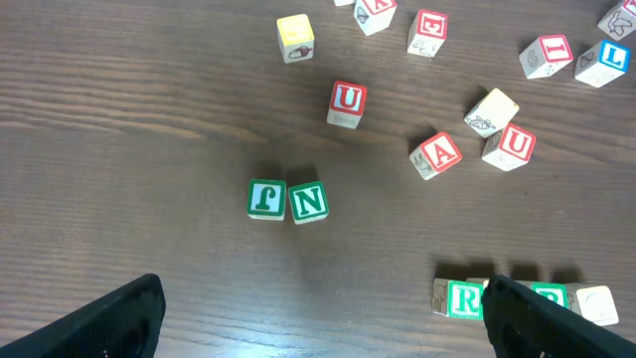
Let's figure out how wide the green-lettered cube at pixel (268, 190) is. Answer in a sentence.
Side to side, the width of the green-lettered cube at pixel (268, 190) is about 2.9 cm.
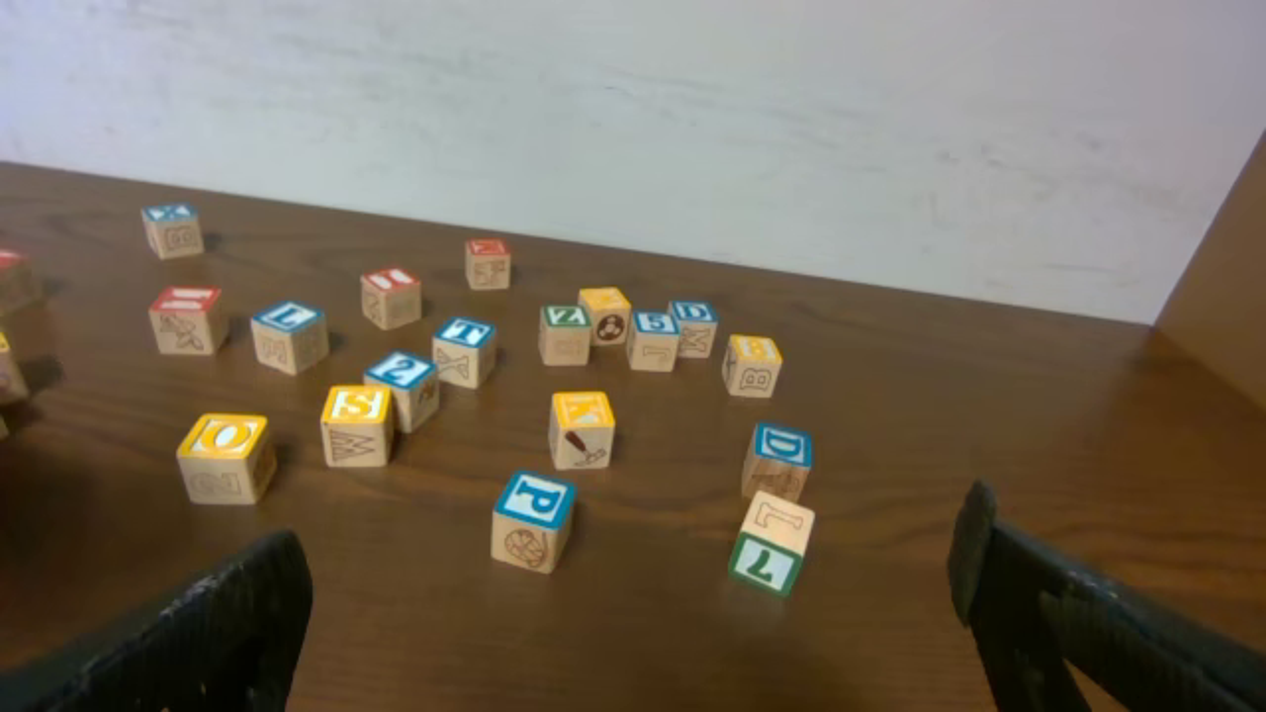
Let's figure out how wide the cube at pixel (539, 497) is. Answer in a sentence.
Side to side, the width of the cube at pixel (539, 497) is about 3.2 cm.
